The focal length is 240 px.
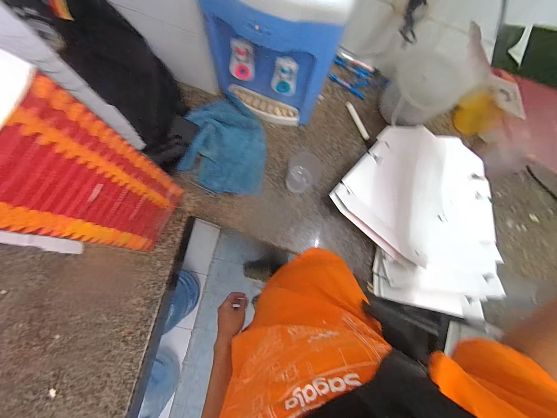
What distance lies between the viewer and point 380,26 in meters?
0.60

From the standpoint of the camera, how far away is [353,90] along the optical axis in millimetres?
730

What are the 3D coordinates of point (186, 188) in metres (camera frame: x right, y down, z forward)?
(-0.248, -0.054, 0.646)

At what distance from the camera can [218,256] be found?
143.8 centimetres

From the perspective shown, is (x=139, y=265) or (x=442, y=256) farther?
(x=442, y=256)

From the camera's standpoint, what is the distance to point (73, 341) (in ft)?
1.88

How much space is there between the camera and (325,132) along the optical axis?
0.72m

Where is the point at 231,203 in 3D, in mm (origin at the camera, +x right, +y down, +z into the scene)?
(-129, -16, 656)

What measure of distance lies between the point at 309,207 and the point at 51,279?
68.0 centimetres

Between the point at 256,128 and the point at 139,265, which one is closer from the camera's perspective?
the point at 139,265

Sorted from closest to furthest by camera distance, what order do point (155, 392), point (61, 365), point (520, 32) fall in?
point (520, 32) → point (61, 365) → point (155, 392)

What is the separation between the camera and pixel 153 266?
608mm

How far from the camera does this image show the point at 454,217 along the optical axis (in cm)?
66.1

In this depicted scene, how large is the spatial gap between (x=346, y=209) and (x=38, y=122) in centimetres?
56.0

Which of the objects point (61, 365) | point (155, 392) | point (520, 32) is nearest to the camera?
point (520, 32)

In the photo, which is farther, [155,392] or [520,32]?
[155,392]

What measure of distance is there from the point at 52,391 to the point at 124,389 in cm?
15.9

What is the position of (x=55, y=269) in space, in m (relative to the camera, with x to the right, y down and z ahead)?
(-0.555, 0.150, 0.598)

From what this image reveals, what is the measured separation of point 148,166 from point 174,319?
82.1 centimetres

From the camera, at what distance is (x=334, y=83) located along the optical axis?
0.73 meters

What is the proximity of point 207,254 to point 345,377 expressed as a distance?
4.168 ft

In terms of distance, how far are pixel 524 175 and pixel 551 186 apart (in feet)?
0.22

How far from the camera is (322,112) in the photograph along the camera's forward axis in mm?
720
